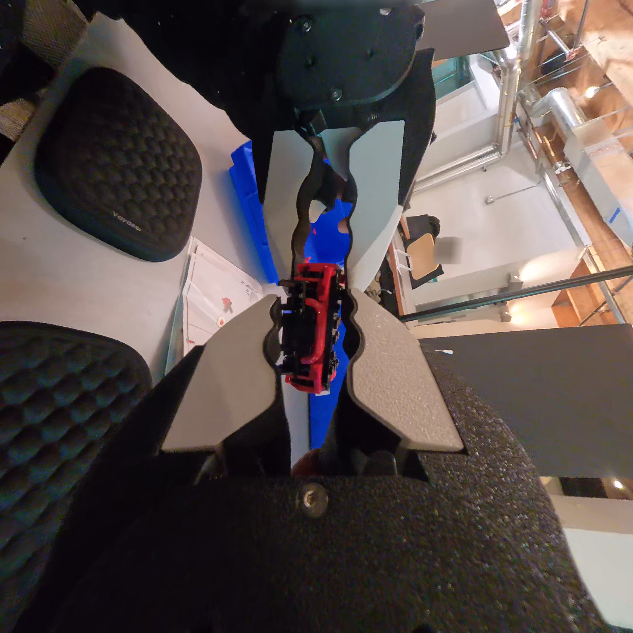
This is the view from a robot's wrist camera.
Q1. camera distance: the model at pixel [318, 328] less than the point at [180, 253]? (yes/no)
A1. Yes.

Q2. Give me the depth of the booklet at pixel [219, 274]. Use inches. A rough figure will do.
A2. About 14 inches.

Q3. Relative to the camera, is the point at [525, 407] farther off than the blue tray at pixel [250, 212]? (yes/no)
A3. Yes.

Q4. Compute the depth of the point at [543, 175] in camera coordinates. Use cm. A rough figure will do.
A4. About 457 centimeters.

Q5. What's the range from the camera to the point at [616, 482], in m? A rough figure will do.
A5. About 4.56 meters.

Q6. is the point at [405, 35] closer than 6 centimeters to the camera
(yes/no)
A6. No.

